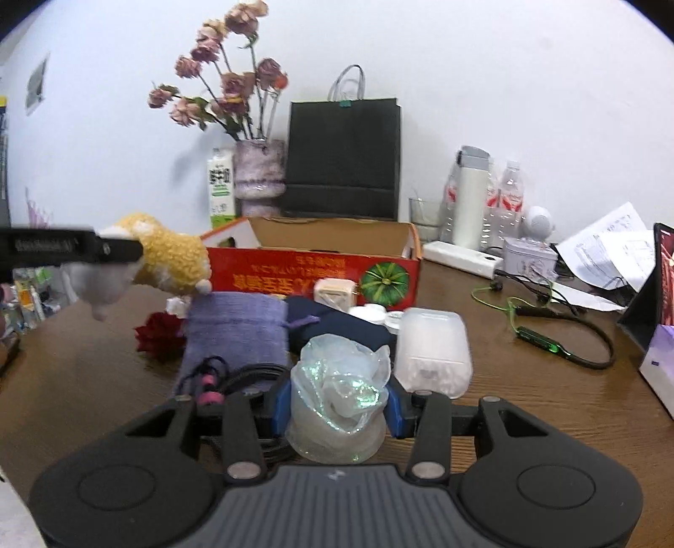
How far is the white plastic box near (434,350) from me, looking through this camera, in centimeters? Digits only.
24.4
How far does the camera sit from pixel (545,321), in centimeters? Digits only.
36.7
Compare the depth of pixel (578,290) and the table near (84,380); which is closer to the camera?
table near (84,380)
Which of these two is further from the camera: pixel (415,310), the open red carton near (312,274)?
open red carton near (312,274)
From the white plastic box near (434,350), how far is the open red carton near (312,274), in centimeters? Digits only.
18.5
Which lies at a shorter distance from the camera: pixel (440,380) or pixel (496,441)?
pixel (496,441)
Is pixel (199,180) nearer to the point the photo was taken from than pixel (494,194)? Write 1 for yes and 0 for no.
0
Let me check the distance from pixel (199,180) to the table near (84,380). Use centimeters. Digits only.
77.9
